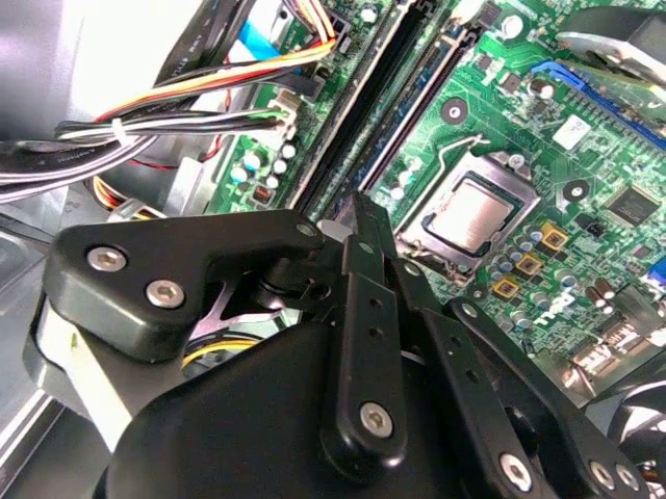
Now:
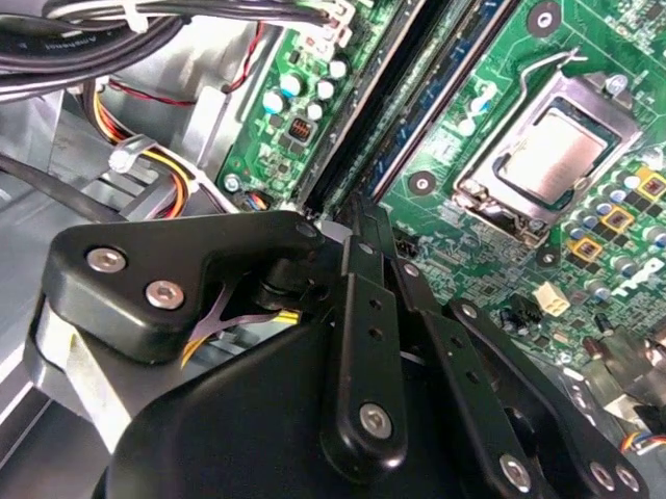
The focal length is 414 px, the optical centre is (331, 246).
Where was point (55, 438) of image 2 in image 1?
[62, 446]
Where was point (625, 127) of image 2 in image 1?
[526, 194]
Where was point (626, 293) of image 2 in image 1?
[547, 322]
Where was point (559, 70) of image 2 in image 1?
[469, 150]
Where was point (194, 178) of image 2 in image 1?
hidden
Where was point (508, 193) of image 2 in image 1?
[437, 244]
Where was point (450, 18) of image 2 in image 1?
[379, 109]
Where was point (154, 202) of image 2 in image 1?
hidden
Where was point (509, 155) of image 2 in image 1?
[435, 214]
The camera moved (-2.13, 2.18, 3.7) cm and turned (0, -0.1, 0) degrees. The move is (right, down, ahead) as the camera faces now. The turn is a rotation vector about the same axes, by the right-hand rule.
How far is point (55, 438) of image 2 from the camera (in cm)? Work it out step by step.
Match in image 1: (62, 446)
Lens distortion: small
Without the rotation = (62, 446) rotated by (0, 0.1, 0) degrees = (63, 446)
Disparity in x = 63 - 55 = 8 px, too small to triangulate
Depth by eye: about 16.7 cm
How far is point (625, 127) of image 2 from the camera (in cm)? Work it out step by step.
Match in image 1: (526, 194)
Lens distortion: small
Without the rotation = (526, 194) rotated by (0, 0.1, 0) degrees = (527, 194)
Disparity in x = 527 - 625 = -98 px
Pixels from centre = 527 - 331 = 196 px
Depth = (focal length * move right - pixels from centre * move ahead) / disparity = (414 * (-2.13) - 196 * 3.7) / (-98) = (-881.82 - 725.2) / (-98) = -1607.02 / (-98) = 16.4 cm
